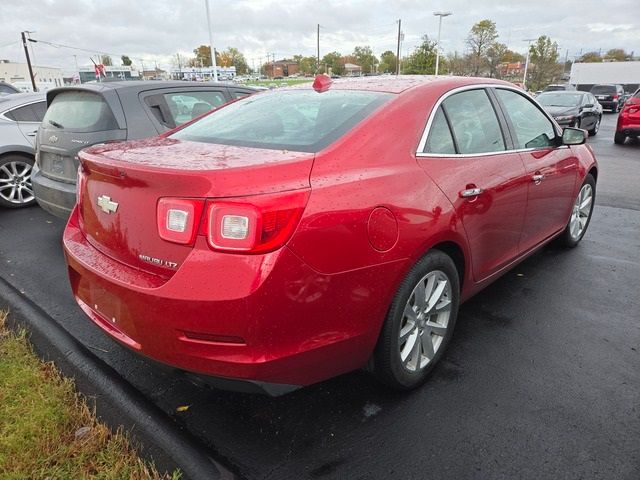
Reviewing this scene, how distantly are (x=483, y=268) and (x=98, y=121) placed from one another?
3696mm

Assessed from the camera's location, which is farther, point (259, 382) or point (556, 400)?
point (556, 400)

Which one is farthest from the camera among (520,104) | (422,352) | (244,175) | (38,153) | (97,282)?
(38,153)

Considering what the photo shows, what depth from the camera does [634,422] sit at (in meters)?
2.26

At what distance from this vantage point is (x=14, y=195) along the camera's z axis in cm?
648

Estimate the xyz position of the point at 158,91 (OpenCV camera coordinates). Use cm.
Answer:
(-165, -152, 482)

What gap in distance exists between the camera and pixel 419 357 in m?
2.51

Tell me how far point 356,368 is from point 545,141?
2573 mm

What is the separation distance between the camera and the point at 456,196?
8.18 ft

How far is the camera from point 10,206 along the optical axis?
6.43 meters

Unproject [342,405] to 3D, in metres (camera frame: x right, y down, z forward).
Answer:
(0.12, 0.85, 2.42)

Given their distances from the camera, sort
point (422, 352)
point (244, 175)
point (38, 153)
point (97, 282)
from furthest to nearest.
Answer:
point (38, 153), point (422, 352), point (97, 282), point (244, 175)

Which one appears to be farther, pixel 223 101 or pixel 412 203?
pixel 223 101

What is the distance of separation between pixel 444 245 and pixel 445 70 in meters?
61.4

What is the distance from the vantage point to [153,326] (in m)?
1.89

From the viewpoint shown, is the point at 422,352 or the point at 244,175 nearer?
the point at 244,175

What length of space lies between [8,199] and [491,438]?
22.2ft

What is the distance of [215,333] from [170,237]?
416 millimetres

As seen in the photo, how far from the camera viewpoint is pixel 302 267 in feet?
5.89

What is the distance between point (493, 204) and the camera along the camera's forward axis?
2.83 meters

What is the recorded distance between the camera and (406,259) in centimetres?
215

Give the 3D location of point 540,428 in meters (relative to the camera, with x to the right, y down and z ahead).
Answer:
(1.04, 0.89, 2.23)

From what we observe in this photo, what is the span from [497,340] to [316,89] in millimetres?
1981
